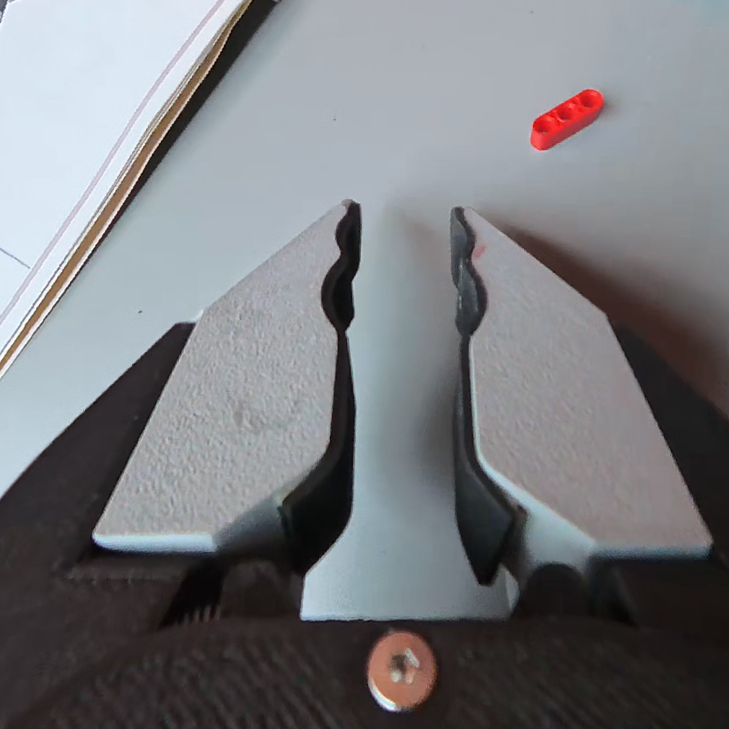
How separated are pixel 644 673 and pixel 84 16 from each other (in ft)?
0.78

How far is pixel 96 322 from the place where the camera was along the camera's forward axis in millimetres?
178

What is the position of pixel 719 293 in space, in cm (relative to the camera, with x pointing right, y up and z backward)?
(9.6, 2.0, -14.9)

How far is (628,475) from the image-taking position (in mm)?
72

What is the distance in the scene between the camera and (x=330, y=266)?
0.349ft

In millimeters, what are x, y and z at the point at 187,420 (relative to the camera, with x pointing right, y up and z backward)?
(-23, -6, -82)

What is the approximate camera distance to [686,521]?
0.07 metres

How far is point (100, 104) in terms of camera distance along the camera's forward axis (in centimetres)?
18.5

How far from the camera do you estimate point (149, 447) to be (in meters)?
0.08

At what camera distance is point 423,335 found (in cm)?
16.1

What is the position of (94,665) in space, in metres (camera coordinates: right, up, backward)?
(-0.023, -0.025, -0.058)

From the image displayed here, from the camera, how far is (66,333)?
17.9 cm

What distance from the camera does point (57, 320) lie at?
181mm
